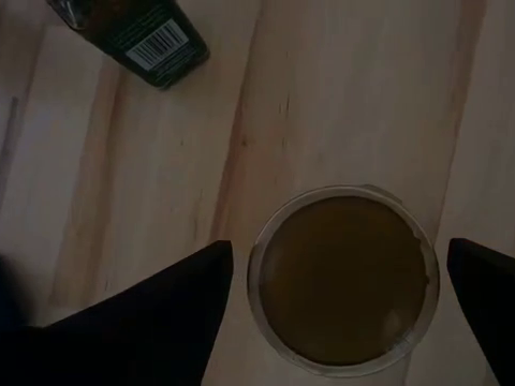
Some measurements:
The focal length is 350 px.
- fingertips—the tan-lidded jar seen at (342, 277) distance?
- 0.5 inches
